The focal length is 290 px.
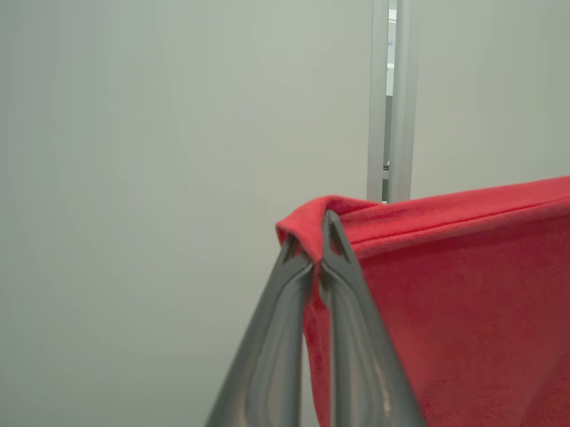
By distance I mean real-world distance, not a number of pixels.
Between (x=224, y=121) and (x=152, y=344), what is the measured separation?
38.5 centimetres

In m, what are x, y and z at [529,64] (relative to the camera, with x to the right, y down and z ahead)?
(0.449, -0.274, 0.472)

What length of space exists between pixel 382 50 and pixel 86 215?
531 millimetres

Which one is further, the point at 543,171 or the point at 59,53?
the point at 543,171

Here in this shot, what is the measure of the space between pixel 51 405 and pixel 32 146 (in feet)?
1.425

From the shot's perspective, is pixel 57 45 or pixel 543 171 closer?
pixel 57 45

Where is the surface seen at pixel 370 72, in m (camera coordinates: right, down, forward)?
(0.140, -0.231, 0.452)

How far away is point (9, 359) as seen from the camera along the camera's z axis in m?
0.488

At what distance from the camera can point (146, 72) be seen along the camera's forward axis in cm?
42.5

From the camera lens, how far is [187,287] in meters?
0.485

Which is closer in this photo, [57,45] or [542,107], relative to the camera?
[57,45]

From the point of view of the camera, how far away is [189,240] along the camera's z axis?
0.473 meters

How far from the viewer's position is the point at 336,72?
1.474ft

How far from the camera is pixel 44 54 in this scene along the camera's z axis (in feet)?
1.335

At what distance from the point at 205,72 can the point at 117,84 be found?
0.418 ft

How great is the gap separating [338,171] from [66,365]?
0.557 metres

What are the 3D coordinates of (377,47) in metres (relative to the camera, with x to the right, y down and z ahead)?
(0.150, -0.271, 0.446)

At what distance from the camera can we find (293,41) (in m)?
0.438

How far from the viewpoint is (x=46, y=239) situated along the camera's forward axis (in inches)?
17.98

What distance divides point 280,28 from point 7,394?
752 mm

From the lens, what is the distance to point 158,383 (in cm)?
50.5
